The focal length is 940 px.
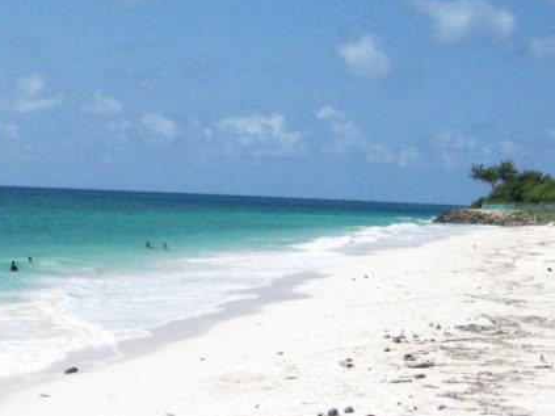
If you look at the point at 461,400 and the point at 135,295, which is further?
the point at 135,295

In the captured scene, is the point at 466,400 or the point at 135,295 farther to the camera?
the point at 135,295

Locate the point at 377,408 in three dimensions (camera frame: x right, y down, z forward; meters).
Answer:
(1.13, 2.28, 10.65)

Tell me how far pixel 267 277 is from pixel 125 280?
455 centimetres

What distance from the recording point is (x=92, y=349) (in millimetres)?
15681

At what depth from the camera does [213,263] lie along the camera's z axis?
3630 centimetres

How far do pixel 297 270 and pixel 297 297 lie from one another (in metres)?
8.97

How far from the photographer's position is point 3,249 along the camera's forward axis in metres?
40.1

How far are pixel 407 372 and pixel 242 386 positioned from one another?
2.22 metres

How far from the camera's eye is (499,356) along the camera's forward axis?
45.9 feet

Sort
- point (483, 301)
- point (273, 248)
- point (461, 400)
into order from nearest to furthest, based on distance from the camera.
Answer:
1. point (461, 400)
2. point (483, 301)
3. point (273, 248)

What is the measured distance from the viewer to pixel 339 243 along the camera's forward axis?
5123 cm

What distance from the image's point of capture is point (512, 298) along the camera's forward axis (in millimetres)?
21595

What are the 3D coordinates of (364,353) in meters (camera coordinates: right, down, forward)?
(1.31, 2.22, 14.34)

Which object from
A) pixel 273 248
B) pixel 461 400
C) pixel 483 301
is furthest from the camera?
pixel 273 248

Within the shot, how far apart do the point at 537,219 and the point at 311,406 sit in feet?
221

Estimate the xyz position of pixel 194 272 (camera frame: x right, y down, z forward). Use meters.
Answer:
(-2.82, 2.20, 31.96)

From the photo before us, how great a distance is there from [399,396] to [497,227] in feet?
204

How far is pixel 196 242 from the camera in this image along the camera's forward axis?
166ft

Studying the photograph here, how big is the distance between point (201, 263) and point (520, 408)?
1027 inches

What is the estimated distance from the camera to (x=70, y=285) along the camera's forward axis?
26.9 m

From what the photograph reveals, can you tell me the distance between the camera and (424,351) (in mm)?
14353
